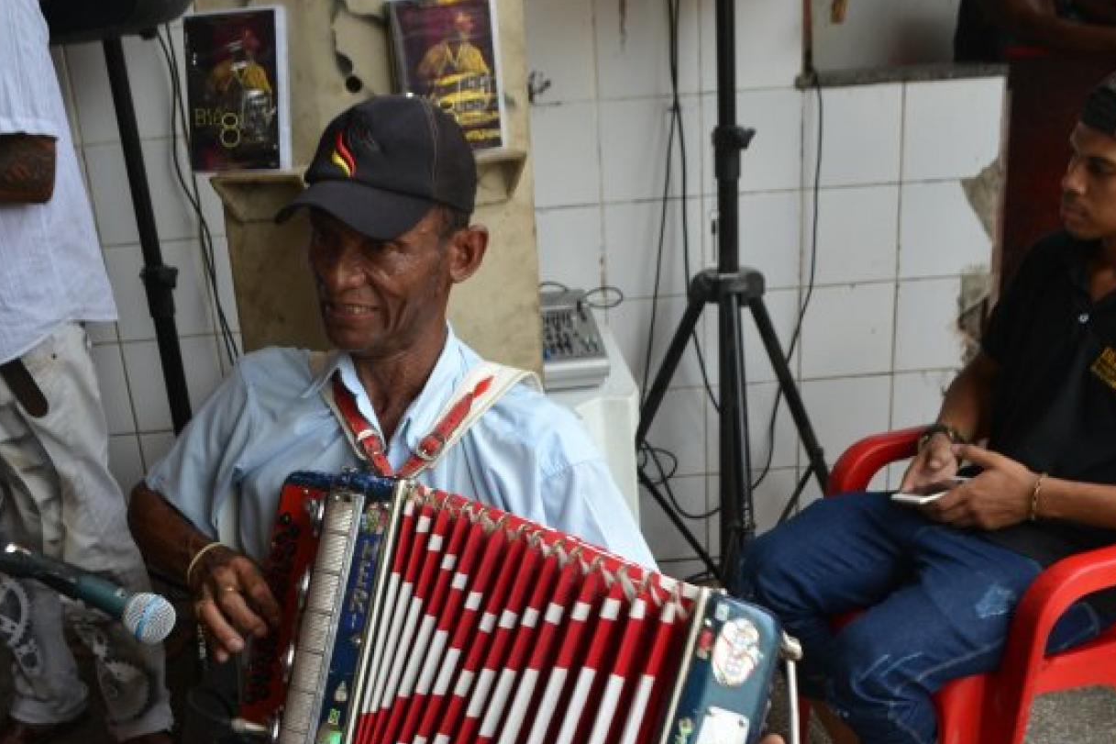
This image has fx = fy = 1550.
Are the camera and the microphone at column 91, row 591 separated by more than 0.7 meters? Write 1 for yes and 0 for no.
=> 1
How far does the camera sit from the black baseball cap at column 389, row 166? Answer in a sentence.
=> The camera is 1.62 meters from the black baseball cap at column 389, row 166.
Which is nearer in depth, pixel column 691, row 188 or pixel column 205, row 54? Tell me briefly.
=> Pixel column 205, row 54 is closer.
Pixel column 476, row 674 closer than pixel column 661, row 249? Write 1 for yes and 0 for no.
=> 1
